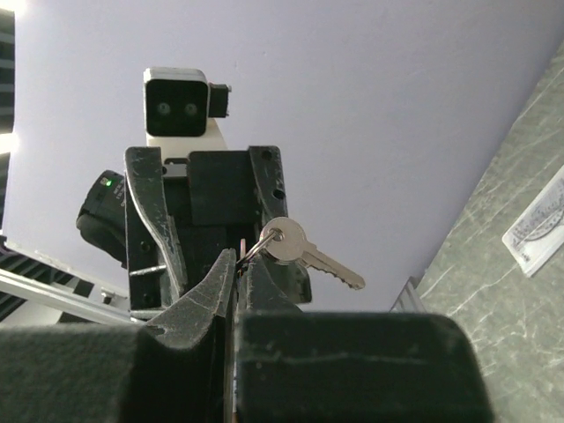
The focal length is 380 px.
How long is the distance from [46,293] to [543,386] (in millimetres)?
877

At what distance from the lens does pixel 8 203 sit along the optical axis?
2.536ft

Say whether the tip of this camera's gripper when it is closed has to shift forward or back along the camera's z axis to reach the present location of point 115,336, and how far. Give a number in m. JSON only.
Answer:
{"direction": "back", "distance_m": 0.117}

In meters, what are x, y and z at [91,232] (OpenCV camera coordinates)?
(-0.154, 0.017, 0.299)

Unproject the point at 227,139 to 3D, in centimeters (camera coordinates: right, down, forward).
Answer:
(-9.9, -12.9, 68.2)

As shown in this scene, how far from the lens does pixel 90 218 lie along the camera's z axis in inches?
11.45

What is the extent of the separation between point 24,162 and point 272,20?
0.560 m

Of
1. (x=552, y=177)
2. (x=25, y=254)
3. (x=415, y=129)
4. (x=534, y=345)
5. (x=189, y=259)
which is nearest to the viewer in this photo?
(x=189, y=259)

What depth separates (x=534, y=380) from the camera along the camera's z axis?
430 millimetres

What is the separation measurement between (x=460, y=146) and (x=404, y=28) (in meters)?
0.217

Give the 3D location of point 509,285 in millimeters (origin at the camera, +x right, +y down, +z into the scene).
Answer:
(296, 96, 514)

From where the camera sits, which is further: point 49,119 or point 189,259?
point 49,119

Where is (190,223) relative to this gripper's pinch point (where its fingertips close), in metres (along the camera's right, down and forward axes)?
(-0.043, -0.011, 0.089)

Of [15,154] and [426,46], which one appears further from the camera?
[15,154]

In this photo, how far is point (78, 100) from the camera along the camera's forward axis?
2.227 feet

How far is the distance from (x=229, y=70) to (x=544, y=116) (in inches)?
18.86

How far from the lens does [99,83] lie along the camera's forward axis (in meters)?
0.663

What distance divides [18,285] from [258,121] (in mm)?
621

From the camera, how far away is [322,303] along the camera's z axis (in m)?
0.803

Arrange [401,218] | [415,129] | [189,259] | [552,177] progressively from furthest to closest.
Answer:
[401,218]
[415,129]
[552,177]
[189,259]

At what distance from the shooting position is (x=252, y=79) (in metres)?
0.642

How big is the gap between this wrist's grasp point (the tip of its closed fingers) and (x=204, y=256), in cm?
9.1

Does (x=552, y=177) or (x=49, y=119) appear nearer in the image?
(x=552, y=177)

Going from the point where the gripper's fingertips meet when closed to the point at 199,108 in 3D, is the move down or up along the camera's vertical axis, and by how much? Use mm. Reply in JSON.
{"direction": "up", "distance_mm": 88}

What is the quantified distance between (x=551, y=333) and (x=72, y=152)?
796 millimetres

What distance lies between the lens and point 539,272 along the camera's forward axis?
1.550ft

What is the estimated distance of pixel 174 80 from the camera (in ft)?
0.792
